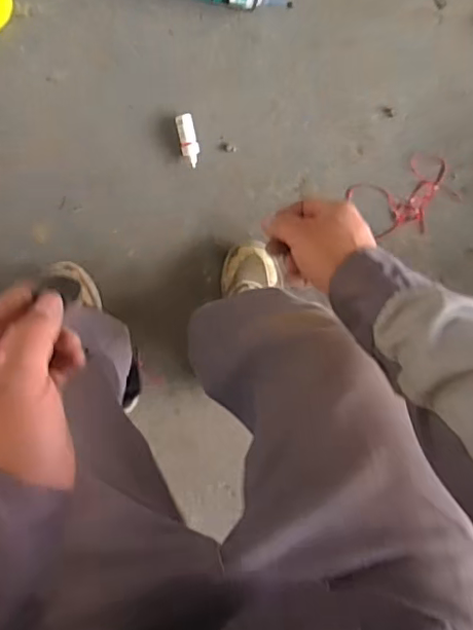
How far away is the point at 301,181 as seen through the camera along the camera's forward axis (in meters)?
1.062

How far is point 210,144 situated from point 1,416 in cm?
79.0

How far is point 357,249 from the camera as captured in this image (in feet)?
1.499

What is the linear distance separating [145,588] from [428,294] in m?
0.313

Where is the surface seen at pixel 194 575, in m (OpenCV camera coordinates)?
(-0.037, 0.194, 0.518)

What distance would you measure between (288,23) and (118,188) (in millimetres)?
434

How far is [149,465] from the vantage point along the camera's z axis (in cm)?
67.2

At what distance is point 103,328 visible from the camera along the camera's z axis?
0.923 m

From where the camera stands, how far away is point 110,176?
3.283 feet

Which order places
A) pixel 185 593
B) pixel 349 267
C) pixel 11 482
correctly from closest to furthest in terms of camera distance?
pixel 11 482, pixel 349 267, pixel 185 593

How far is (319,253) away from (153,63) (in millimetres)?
664

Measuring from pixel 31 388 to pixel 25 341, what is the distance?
0.086ft

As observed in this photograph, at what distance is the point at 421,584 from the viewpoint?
0.499m

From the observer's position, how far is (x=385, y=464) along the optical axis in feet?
1.802

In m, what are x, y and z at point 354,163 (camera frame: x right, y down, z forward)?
(0.214, -0.287, 1.056)

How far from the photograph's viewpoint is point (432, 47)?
3.333ft

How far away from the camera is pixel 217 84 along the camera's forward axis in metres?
0.989

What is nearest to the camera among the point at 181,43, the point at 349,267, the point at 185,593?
the point at 349,267

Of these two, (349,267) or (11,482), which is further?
(349,267)

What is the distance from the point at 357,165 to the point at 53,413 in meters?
0.858

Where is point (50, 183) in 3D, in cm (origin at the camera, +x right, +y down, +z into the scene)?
(-32.8, -23.7, 97.4)

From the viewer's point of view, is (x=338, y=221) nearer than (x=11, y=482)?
No

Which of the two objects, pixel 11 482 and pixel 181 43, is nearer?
pixel 11 482
